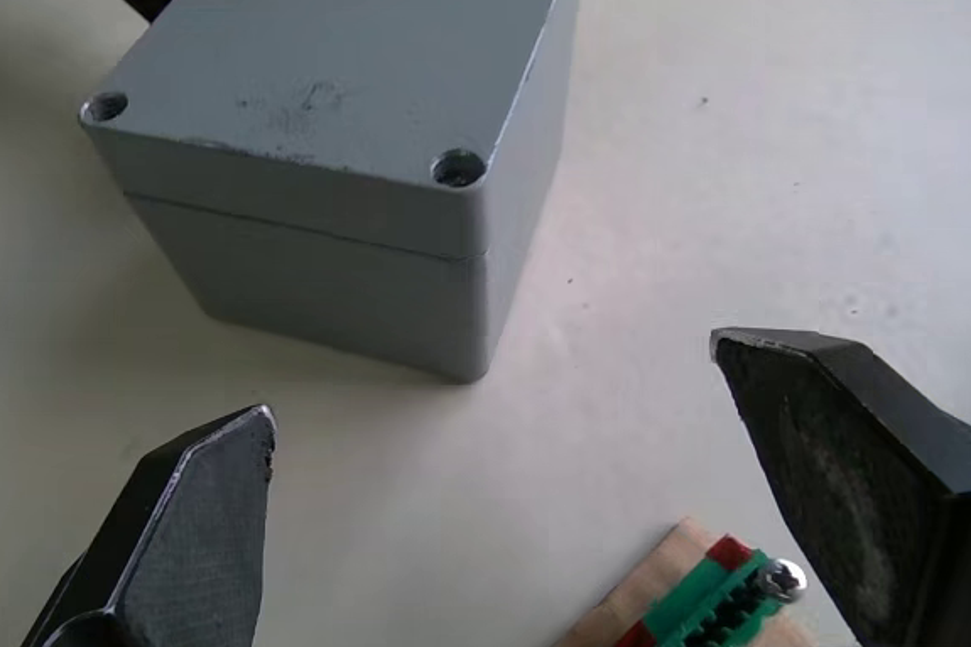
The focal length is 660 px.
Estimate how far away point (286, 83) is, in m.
0.119
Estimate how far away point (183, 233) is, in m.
0.138
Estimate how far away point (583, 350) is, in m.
0.163
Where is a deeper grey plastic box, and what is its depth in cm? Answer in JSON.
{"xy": [296, 125], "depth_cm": 11.3}
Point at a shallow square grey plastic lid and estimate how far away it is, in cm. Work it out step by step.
Position in the image: (367, 66)
Edge pixels: (113, 71), (526, 71)
Span in the image = 526 - 113 = 413 px
Real span ~ 7.7 cm
Distance = focal length * real span / span in the image = 660 * 7.7 / 413 = 12.3 cm
